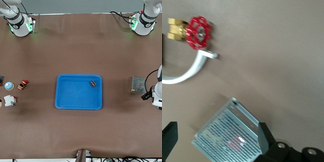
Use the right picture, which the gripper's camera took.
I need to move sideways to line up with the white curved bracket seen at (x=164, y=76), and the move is 11.7 cm left.
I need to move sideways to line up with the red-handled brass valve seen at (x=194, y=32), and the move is 3.6 cm left.
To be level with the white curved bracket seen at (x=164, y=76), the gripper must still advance 12.6 cm.
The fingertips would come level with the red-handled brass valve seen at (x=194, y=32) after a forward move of 5.3 cm.
